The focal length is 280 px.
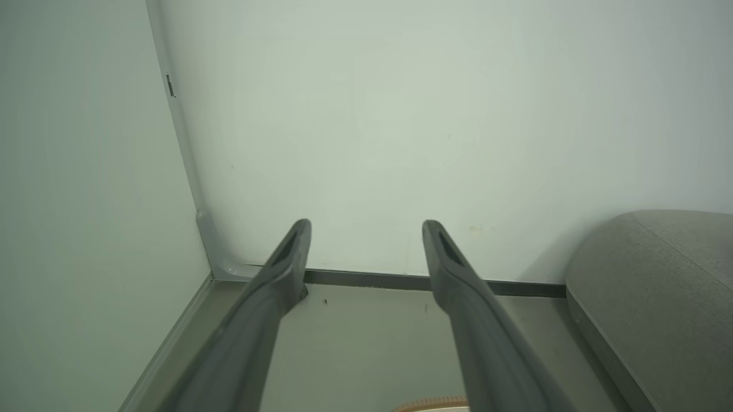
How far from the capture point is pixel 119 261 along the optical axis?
1.371 ft

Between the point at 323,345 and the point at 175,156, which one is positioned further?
the point at 323,345

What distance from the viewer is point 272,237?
69.4cm

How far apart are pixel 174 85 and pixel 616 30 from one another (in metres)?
0.793

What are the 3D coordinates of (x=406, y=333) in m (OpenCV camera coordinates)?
(0.091, 0.272, 0.652)

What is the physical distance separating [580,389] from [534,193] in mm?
426

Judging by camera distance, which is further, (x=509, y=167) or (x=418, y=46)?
(x=509, y=167)

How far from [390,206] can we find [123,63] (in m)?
0.526

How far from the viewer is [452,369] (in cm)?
58.6

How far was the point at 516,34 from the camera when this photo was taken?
0.461 metres

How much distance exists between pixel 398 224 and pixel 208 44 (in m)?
0.516

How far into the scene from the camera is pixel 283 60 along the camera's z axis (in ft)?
1.624

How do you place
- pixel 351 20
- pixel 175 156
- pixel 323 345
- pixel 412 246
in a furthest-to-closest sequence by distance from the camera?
1. pixel 412 246
2. pixel 323 345
3. pixel 175 156
4. pixel 351 20

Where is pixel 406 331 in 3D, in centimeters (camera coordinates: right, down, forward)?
(9.2, 26.9, 65.7)

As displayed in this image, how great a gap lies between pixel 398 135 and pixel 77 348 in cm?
60.8

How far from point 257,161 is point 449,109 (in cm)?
40.6

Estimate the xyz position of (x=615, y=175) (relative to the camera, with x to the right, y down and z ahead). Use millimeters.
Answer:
(535, -91, 580)

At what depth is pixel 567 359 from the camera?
620 mm

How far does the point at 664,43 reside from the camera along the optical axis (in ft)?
1.477

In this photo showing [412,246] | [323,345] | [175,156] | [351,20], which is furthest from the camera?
[412,246]

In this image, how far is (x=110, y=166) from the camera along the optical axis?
0.391m

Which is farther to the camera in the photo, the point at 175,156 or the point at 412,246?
the point at 412,246

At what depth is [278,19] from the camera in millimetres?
462
